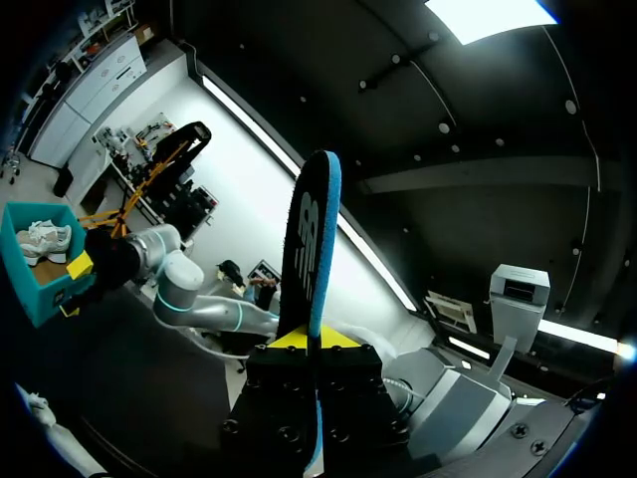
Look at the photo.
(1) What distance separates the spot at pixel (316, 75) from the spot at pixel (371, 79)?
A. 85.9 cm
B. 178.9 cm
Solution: A
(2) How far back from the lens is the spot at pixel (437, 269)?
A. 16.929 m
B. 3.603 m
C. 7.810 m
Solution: B
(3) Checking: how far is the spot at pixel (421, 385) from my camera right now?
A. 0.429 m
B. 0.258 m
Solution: A
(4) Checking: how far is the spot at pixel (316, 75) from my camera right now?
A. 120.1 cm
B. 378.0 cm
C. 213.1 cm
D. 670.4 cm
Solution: C
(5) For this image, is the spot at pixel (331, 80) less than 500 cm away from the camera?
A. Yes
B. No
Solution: A
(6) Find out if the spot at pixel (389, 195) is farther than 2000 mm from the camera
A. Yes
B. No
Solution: A
